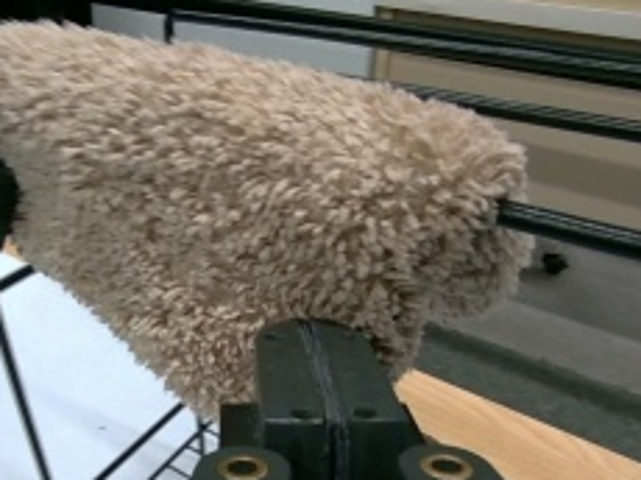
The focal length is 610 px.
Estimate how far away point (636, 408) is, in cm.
125.7
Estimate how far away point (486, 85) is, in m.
1.24
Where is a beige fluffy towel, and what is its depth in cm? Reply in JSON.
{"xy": [255, 193], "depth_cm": 12.7}
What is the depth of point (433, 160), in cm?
12.0
